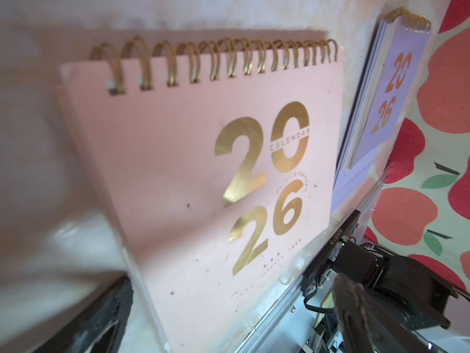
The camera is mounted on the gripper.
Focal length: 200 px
**pointing at the pale pink calendar at (x=208, y=152): required horizontal and vertical move
(in millimetres) Format: JSON Use signs: + is right and up.**
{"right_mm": -8, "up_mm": 60}

**How far past the fingertips, in the pointing direction, is the pale pink calendar at (x=208, y=152) in millimetres? Format: JSON**
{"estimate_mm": 10}

